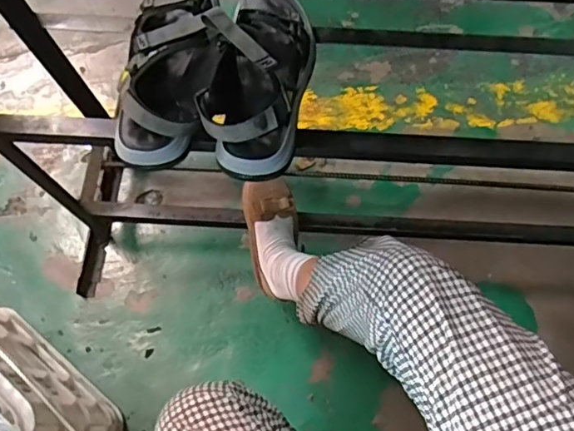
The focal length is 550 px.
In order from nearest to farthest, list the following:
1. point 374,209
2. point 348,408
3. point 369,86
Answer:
1. point 348,408
2. point 374,209
3. point 369,86

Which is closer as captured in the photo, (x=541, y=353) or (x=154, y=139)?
(x=541, y=353)

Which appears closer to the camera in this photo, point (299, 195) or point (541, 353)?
point (541, 353)

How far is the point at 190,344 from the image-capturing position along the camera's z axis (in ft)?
3.29

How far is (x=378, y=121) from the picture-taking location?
1.14m

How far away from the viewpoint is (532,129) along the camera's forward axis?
1127 mm

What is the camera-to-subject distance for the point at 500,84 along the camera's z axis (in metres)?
1.17

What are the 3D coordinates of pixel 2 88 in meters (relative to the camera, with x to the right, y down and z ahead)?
(-0.615, -0.276, 1.212)

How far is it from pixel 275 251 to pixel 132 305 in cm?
32.7

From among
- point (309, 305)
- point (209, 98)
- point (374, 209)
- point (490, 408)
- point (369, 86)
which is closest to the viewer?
point (490, 408)

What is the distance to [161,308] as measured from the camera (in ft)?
3.38

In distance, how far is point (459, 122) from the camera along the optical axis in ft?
3.73

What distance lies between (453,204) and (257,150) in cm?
57.8

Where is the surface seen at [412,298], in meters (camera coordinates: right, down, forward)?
(0.117, 0.077, 0.504)

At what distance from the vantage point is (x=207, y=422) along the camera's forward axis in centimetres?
50.9

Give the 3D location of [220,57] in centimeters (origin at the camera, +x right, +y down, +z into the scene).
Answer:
(-7.6, -18.0, 62.4)

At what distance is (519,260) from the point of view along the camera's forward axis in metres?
1.01

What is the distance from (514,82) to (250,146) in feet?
2.60

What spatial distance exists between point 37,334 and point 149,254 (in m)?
0.24

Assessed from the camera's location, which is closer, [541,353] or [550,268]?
[541,353]

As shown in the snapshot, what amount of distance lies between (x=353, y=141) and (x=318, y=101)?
51.5 cm

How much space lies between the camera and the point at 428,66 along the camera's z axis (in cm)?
118.0

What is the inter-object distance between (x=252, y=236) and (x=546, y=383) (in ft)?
1.84
